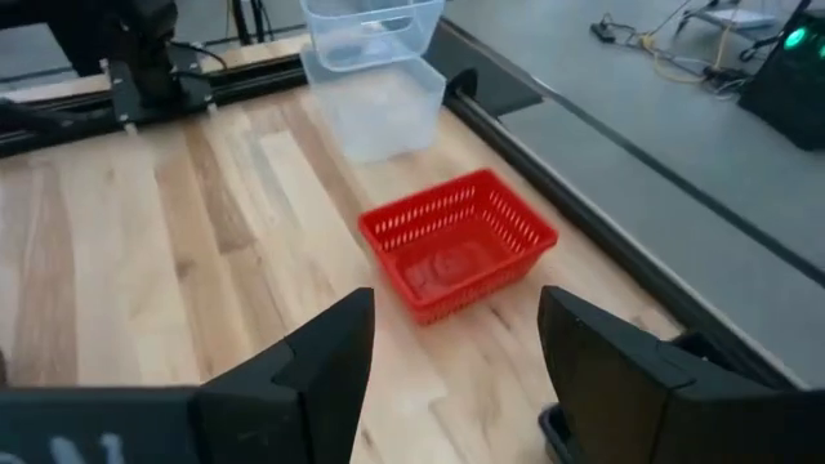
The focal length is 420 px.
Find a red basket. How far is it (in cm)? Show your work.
Location: (459, 239)
Edges: (435, 186), (490, 292)
Apparent size = sqrt((490 - 435)^2 + (292 - 186)^2) = 119 px
Actual size: about 11.8 cm
Depth = focal length * actual size / apparent size = 420 * 11.8 / 119 = 41.6 cm
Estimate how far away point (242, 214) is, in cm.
47.6
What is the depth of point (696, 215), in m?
1.733
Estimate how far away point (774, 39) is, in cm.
257.4
